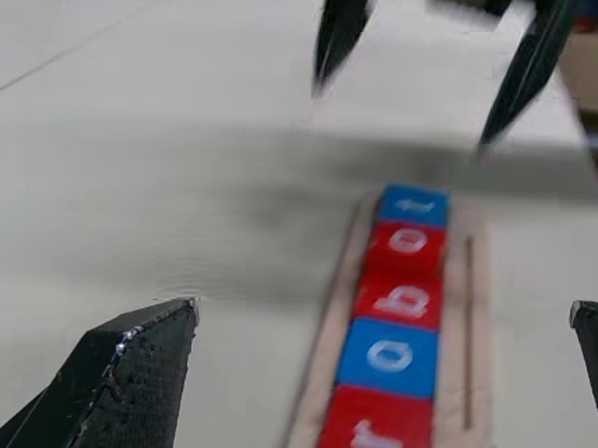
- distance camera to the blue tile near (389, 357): 18cm
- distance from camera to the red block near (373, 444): 16cm
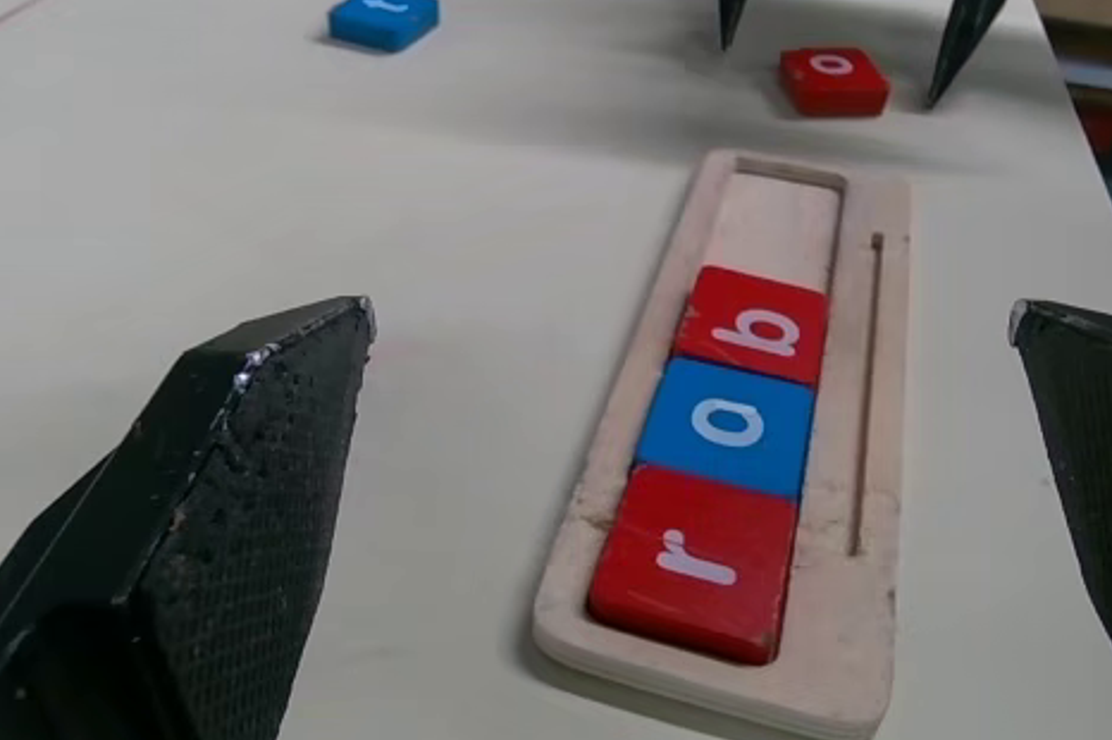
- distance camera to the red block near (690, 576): 16cm
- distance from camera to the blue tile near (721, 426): 19cm
